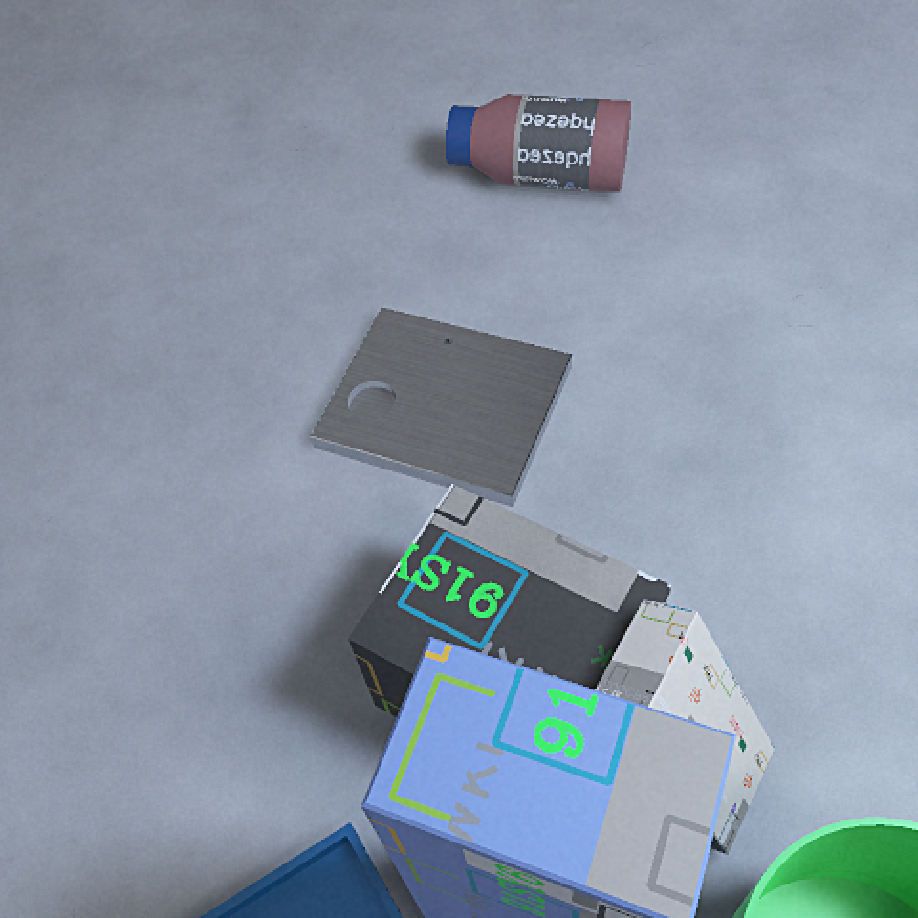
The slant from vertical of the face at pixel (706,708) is 27 deg.
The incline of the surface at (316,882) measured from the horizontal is 0 deg.
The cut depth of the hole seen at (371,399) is 0.005 metres.
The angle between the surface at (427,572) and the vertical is 90 deg.
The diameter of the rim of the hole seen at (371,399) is 0.022 metres.
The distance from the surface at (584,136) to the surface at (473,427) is 0.162 metres.
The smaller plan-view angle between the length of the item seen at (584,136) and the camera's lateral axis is 12 deg.
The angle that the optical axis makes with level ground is 57 deg.
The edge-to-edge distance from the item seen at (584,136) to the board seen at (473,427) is 0.093 metres.
